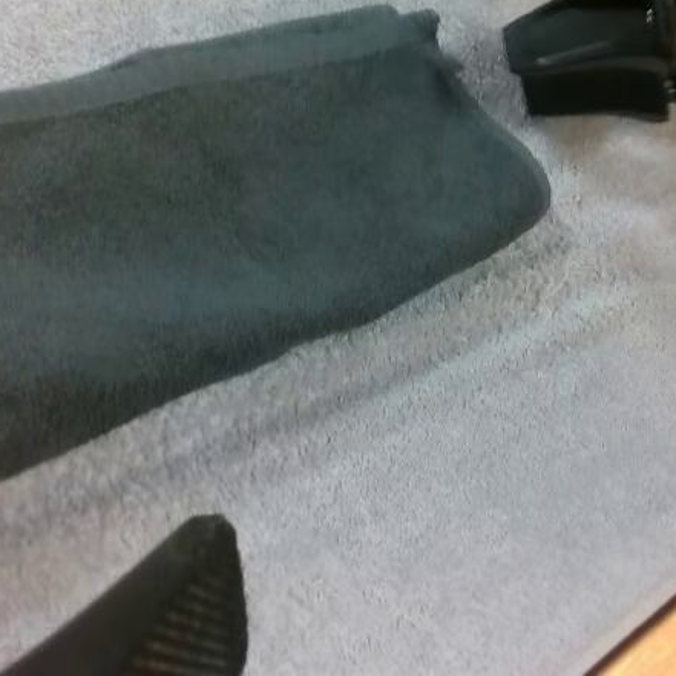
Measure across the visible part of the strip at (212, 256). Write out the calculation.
Real size ≈ 13.7 cm
Edges: (127, 57), (259, 364)
Size in the image = √((259 − 127)² + (364 − 57)²) = 334 px
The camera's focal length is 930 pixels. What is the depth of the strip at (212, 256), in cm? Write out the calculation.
Depth = focal length × real size ÷ size in the image = 930 × 13.7 ÷ 334 = 38.1 cm
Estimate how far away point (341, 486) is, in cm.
37.7
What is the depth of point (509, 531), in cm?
41.4
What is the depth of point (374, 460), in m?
0.388
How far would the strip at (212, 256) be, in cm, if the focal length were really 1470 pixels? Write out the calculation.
Depth = focal length × real size ÷ size in the image = 1470 × 13.7 ÷ 334 = 60.3 cm
